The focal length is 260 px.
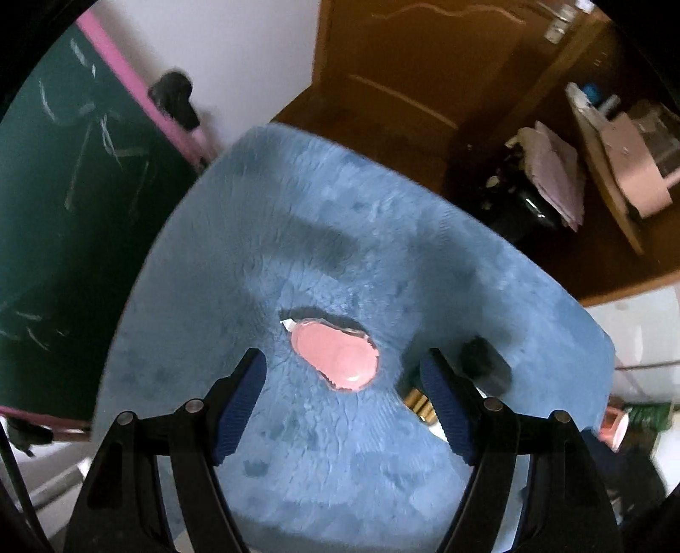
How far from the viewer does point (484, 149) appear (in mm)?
894

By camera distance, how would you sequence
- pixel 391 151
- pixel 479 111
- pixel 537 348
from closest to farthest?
1. pixel 537 348
2. pixel 479 111
3. pixel 391 151

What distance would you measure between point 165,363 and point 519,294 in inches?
13.51

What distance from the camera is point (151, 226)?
0.972ft

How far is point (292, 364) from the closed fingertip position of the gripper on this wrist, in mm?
73

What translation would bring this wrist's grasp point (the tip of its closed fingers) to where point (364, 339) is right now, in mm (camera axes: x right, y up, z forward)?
(18, -5, 56)

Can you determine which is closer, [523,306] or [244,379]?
[244,379]

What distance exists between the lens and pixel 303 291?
0.201 m

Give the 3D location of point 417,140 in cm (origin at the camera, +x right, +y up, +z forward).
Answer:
(36.1, 67.9, 106.0)

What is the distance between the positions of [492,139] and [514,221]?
396 millimetres

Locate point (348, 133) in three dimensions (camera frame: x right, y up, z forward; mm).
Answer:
(33, 678, 1036)

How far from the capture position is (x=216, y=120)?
0.637 metres

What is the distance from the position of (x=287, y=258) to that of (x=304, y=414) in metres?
0.122

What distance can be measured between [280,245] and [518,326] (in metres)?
0.243

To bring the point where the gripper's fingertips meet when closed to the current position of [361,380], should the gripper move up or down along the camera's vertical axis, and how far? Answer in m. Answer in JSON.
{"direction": "down", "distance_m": 0.034}

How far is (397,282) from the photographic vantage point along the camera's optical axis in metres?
0.213

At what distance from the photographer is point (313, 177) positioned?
22.3cm

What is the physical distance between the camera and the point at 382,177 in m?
0.234

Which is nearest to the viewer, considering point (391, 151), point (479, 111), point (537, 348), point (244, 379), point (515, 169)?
point (244, 379)

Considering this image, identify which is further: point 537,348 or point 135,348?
point 537,348

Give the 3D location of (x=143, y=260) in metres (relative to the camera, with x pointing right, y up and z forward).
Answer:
(-0.289, 0.035, 0.301)

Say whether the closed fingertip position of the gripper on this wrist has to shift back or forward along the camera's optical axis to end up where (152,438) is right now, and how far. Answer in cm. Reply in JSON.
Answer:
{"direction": "back", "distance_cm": 7.4}

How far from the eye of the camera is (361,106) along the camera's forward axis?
1.017m

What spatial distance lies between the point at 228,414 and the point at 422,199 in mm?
235

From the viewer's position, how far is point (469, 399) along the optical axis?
7.5cm

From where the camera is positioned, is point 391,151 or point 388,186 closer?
point 388,186

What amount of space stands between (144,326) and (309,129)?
111.2 centimetres
